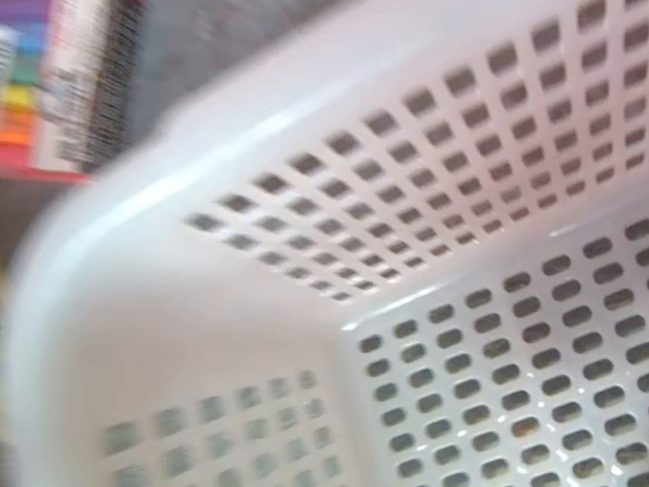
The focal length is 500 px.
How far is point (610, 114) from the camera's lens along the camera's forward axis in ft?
0.422

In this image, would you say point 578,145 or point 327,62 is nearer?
point 327,62

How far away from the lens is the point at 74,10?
0.937ft

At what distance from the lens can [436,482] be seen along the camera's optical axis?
18.5 cm

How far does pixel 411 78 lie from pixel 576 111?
2.01 inches

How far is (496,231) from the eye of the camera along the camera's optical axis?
6.78 inches

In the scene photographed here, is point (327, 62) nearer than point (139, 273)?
Yes

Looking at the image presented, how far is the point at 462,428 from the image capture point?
0.599 feet

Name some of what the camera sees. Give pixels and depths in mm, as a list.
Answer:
- white basket (502, 51): 111 mm

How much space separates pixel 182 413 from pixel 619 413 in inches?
5.65

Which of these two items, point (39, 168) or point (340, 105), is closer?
point (340, 105)

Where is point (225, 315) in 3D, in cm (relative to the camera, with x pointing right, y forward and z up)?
(-2.9, 16.8, -2.1)

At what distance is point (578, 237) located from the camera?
0.170 meters

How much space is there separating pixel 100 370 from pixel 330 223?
2.77 inches

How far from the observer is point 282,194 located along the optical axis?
13.8 cm

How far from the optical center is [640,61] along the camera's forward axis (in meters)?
0.114

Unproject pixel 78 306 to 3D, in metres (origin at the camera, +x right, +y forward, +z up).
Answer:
(-0.058, 0.140, -0.015)

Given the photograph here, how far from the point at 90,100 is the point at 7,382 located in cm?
16.6
